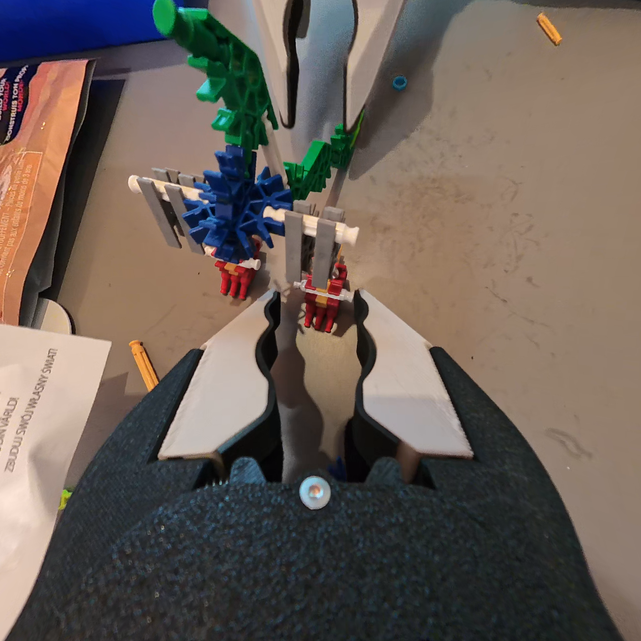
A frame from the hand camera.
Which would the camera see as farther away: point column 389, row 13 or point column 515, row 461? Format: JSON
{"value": "point column 389, row 13"}
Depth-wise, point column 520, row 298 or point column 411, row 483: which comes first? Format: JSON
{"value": "point column 411, row 483"}
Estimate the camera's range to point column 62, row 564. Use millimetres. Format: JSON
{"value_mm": 45}
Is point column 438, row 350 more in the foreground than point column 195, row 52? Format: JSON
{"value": false}
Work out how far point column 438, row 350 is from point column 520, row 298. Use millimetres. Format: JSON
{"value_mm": 96}
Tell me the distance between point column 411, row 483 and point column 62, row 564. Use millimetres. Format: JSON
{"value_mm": 69}
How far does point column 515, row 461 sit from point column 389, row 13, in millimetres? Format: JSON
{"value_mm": 177}
